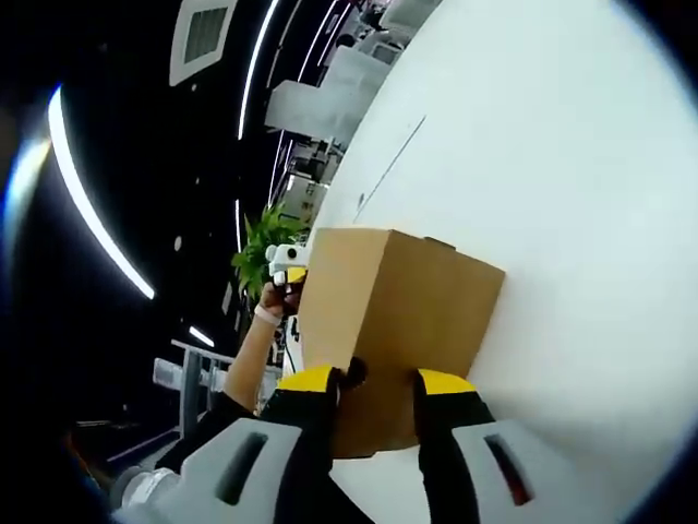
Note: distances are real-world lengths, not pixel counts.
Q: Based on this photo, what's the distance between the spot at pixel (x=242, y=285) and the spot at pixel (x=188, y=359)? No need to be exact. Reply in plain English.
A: roughly 1.75m
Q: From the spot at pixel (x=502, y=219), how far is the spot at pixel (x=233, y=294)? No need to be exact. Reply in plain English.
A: About 5.49m, straight-line.
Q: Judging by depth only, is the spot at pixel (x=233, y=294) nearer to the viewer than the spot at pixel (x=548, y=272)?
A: No
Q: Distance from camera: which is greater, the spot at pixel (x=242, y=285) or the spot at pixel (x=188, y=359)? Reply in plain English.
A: It's the spot at pixel (x=188, y=359).
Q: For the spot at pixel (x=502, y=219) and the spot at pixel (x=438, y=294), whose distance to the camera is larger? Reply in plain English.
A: The spot at pixel (x=502, y=219) is further away.
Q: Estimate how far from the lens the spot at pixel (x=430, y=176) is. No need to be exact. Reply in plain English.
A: The camera is 0.26m from the spot at pixel (x=430, y=176).
